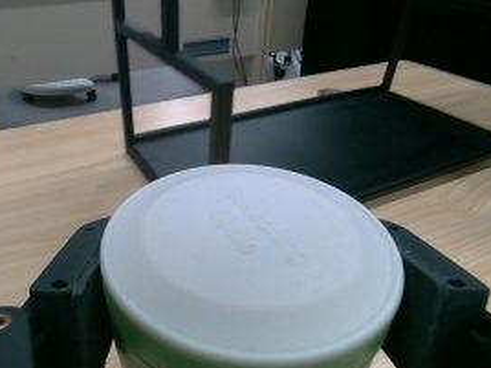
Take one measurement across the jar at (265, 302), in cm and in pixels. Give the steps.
Actual span ~ 5.2 cm
Edge pixels: (107, 302), (400, 302)
Span in pixels = 400 - 107 = 293 px
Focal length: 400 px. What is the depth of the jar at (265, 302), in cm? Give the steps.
Depth = focal length * actual span / span in pixels = 400 * 5.2 / 293 = 7.1 cm
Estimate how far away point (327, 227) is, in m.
0.084
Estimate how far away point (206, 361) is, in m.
0.061
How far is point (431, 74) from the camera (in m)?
0.781
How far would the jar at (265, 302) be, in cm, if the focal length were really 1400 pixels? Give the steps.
Depth = focal length * actual span / span in pixels = 1400 * 5.2 / 293 = 24.8 cm
